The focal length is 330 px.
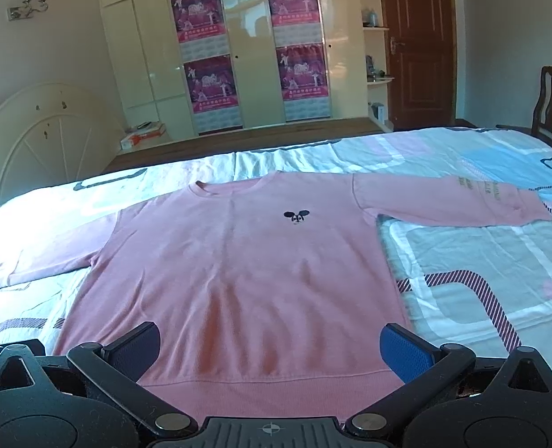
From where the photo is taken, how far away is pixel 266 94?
2654mm

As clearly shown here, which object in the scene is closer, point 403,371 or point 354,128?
point 403,371

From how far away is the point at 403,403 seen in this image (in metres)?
0.060

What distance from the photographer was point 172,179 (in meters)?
0.810

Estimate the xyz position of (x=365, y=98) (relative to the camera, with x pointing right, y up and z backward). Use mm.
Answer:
(793, 1126, -2737)

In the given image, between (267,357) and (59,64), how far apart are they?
87.24 inches

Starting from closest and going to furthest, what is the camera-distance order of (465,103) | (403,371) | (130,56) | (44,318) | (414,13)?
(403,371) < (44,318) < (130,56) < (414,13) < (465,103)

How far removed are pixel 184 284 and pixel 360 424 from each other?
1.431 ft

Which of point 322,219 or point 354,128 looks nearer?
point 322,219

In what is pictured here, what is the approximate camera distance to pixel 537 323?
30.9 centimetres

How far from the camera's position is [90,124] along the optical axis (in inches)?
77.71

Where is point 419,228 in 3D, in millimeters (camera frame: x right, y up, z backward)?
(235, -5, -512)

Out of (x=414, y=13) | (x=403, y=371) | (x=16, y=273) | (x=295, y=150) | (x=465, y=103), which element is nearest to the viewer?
(x=403, y=371)

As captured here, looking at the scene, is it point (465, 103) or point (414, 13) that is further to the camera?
point (465, 103)

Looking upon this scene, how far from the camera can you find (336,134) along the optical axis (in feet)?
6.557

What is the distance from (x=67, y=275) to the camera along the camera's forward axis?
0.530 meters

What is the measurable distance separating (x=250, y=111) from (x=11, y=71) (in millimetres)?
1926

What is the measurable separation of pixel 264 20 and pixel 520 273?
103.30 inches

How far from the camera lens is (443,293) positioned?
387 millimetres

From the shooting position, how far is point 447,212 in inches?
20.98

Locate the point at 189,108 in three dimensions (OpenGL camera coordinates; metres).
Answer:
(-0.731, 0.996, -2.659)

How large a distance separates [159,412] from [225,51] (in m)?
2.815

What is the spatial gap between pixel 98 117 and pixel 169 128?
73.0cm
